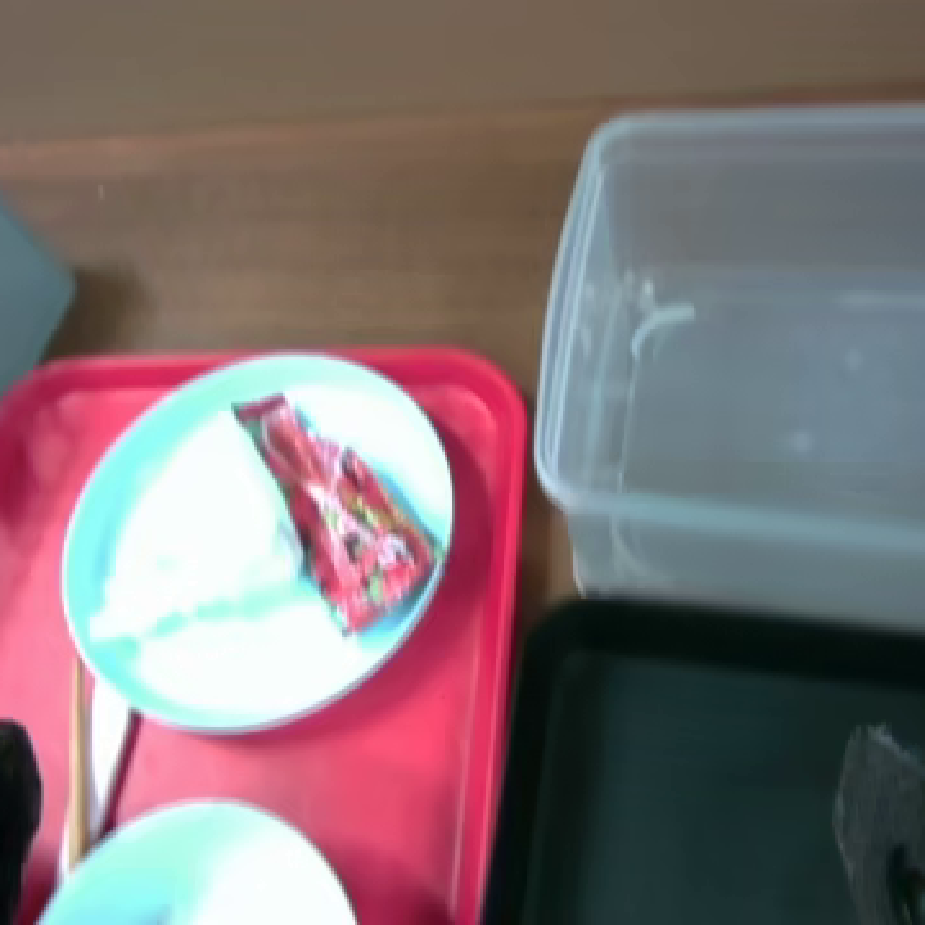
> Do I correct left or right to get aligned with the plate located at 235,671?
left
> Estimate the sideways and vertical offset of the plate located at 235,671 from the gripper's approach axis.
8.8 centimeters left / 16.0 centimeters down
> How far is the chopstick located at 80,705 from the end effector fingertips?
approximately 31.8 centimeters
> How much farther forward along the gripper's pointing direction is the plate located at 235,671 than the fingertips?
approximately 21.6 centimeters
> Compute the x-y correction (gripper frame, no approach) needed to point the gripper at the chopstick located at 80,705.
15.7 centimeters left / 17.7 centimeters down
